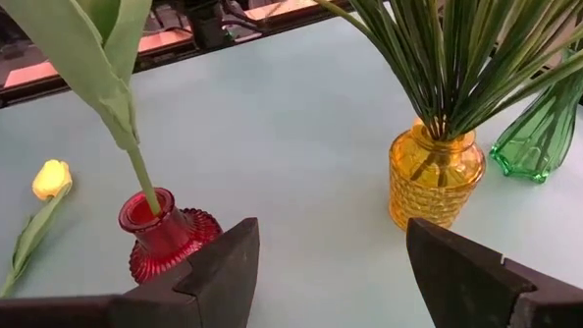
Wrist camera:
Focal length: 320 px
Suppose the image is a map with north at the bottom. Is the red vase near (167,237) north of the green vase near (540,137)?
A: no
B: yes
B

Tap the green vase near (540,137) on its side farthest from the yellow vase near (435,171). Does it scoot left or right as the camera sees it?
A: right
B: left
B

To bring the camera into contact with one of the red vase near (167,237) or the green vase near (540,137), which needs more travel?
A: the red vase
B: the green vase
B

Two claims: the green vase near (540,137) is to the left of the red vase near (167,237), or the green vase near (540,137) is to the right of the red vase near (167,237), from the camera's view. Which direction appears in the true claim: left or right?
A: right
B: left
A

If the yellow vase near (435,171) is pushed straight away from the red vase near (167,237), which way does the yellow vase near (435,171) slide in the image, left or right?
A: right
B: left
A

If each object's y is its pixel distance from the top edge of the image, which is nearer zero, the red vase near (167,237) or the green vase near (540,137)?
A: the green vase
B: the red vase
A

